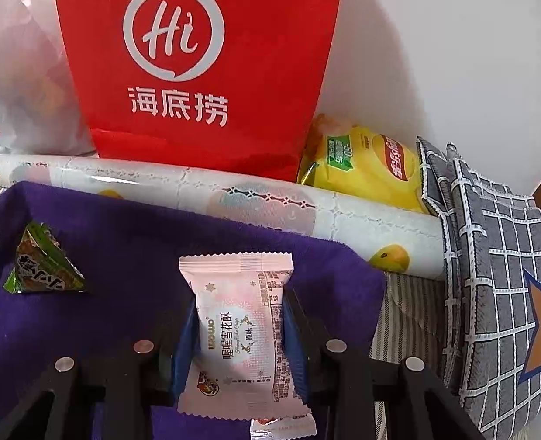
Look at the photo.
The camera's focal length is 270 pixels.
Distance of the spot at x=174, y=167 from the lens? A rough figure will do. Reply in plain English. About 21 cm.
Distance of the spot at x=242, y=10 from the lens? A rough figure will do. Reply in plain English. About 13 cm.
Distance of the spot at x=221, y=265 from the lens? A rough figure will do. Reply in plain English. About 12 cm.
Distance of the spot at x=365, y=46 from the lens? A rough figure will do. Reply in plain English. About 23 cm.
